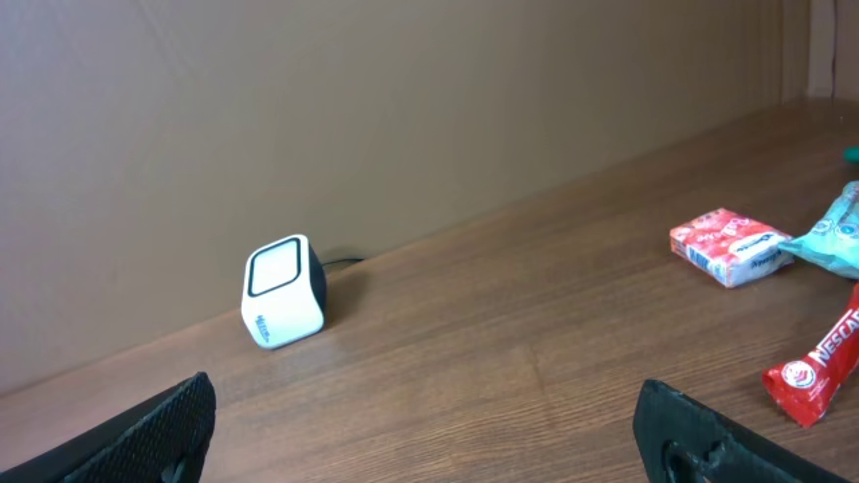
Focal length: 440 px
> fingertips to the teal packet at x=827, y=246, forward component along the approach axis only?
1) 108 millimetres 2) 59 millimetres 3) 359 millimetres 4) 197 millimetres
4
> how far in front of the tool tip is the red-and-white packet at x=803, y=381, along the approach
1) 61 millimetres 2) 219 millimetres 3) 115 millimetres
3
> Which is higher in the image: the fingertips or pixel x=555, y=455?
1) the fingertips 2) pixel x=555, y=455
1
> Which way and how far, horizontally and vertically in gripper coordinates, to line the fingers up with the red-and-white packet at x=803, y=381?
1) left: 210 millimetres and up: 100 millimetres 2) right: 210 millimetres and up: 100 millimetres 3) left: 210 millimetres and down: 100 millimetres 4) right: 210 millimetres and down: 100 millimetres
4
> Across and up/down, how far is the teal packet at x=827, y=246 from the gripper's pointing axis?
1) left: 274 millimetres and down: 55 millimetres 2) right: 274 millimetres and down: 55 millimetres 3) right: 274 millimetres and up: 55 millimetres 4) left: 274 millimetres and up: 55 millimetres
2
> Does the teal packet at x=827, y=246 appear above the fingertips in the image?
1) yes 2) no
1
